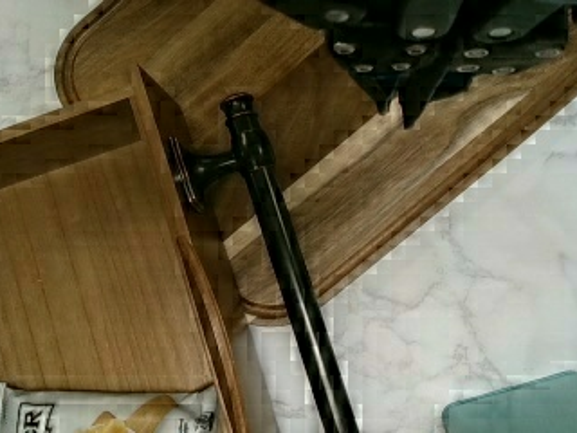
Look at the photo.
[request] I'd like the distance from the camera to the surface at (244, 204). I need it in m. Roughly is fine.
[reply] Roughly 0.44 metres.
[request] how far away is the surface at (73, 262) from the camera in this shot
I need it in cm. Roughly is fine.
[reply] Roughly 44 centimetres.
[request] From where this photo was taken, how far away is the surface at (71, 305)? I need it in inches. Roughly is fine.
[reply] Roughly 17 inches.
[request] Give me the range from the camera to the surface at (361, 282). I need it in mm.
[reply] Roughly 446 millimetres.
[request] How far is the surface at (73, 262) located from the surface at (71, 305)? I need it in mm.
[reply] Roughly 33 millimetres.
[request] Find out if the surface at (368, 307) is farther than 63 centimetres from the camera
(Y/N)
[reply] N.
